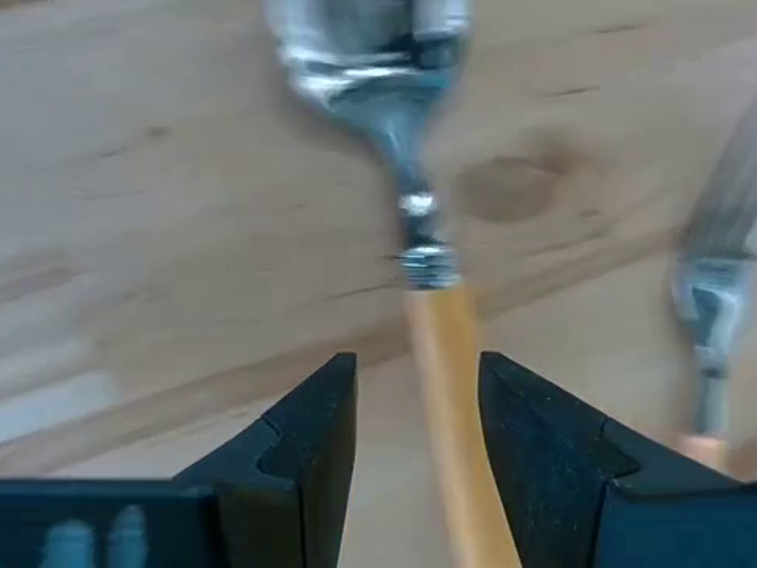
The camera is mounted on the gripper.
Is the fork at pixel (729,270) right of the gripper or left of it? right
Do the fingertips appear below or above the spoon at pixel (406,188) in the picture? below
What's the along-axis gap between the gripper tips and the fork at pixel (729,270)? 5 centimetres
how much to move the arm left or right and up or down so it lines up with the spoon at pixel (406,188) left: 0 centimetres, up: 4 centimetres
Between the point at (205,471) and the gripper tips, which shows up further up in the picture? the gripper tips
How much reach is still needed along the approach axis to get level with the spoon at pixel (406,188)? 3 centimetres
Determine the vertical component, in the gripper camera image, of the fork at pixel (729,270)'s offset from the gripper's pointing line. up: 1 centimetre
